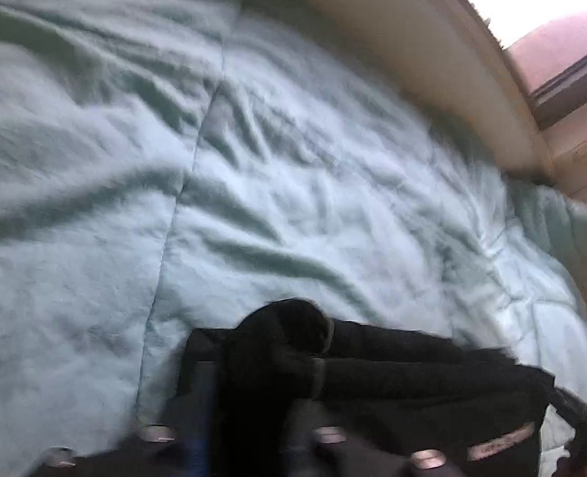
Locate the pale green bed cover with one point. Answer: x=94, y=189
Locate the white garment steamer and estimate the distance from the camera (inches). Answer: I don't see the white garment steamer anywhere in the frame.
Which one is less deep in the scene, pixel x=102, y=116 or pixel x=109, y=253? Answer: Pixel x=109, y=253.
